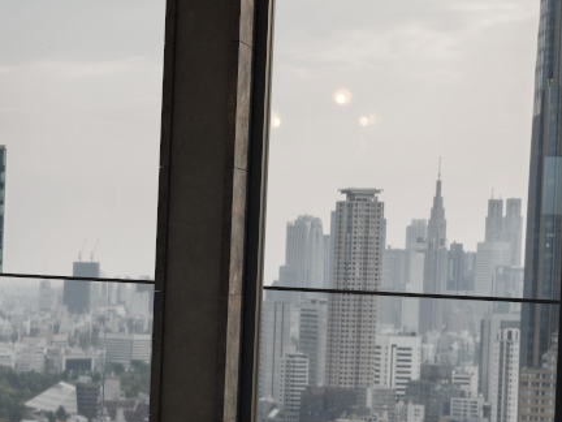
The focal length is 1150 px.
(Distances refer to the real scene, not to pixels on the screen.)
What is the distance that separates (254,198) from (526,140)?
1299 mm

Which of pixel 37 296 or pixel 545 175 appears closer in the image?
pixel 545 175

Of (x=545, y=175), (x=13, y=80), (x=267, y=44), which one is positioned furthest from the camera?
(x=13, y=80)

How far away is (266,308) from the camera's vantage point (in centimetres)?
568

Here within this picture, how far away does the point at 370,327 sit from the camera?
5.53m

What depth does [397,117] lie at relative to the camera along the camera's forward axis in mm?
5558

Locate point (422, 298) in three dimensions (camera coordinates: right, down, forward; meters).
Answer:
(0.66, 0.42, 5.48)

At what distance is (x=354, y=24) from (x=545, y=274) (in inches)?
58.4

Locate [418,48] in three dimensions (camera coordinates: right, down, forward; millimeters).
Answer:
(636, -756, 5550)

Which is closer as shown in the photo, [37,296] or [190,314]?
[190,314]

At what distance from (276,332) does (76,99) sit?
5.34 ft

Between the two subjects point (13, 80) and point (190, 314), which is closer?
point (190, 314)

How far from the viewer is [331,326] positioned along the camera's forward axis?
558 cm

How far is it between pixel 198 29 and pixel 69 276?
1.47 m

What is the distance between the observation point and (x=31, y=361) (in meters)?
6.01

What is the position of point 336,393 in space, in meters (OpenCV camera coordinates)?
(0.27, 0.88, 5.56)

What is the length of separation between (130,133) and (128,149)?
0.27 feet

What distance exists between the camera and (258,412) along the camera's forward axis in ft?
18.6

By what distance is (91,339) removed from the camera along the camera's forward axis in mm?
5924

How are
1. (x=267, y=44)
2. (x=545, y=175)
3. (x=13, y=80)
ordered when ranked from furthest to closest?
(x=13, y=80) → (x=267, y=44) → (x=545, y=175)

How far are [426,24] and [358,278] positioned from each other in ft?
4.04

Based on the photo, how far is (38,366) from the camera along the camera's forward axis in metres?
6.00

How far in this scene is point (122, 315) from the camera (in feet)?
19.3
